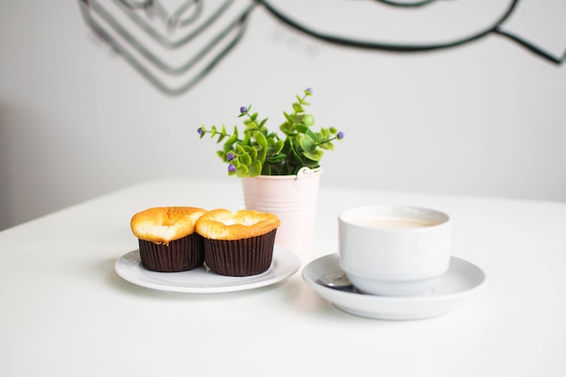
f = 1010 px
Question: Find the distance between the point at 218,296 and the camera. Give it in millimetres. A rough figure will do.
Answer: 850 mm from the camera.

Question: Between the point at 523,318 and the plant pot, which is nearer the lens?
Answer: The point at 523,318 is in front.

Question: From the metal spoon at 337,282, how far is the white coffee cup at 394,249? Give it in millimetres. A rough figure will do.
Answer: Estimated: 76 mm.

